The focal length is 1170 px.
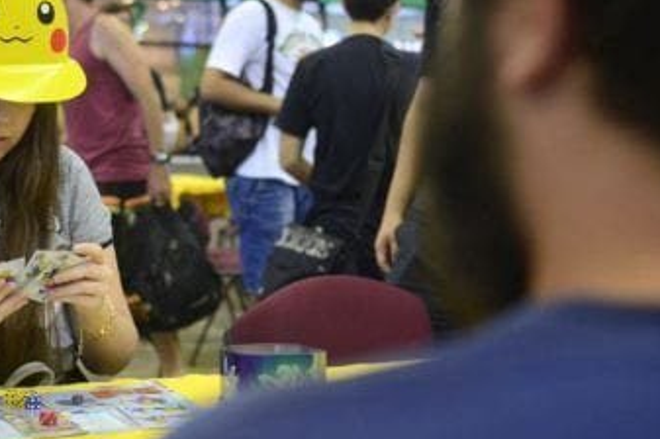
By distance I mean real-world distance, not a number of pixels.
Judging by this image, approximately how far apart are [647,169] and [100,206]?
192cm

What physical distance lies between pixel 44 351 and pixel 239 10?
6.93ft

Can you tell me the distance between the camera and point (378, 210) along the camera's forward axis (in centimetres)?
338

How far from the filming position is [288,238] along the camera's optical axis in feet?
11.2

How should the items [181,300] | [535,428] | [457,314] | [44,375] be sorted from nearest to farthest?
1. [535,428]
2. [457,314]
3. [44,375]
4. [181,300]

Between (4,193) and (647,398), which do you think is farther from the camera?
(4,193)

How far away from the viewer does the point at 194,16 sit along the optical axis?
41.6ft

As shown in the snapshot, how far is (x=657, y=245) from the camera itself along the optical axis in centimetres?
46

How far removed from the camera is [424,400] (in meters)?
0.44

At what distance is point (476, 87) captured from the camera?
0.50 m

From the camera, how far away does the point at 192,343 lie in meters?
5.77

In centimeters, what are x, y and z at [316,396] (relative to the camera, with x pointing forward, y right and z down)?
(45, -1, 7)

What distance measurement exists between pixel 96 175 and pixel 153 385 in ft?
6.07

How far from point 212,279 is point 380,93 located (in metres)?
1.01

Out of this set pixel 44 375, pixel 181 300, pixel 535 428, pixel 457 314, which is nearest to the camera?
pixel 535 428

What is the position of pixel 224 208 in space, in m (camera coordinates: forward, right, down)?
(6.27, -0.57, -0.06)

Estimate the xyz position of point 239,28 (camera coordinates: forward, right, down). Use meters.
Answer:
(3.96, -0.31, -0.65)

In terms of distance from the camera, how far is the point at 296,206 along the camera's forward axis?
4185 mm

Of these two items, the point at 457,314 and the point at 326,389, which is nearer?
the point at 326,389

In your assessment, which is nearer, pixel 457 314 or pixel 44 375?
pixel 457 314

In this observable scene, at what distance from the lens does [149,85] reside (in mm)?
3606

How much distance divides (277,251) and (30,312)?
54.9 inches

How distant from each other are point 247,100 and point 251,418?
11.8ft
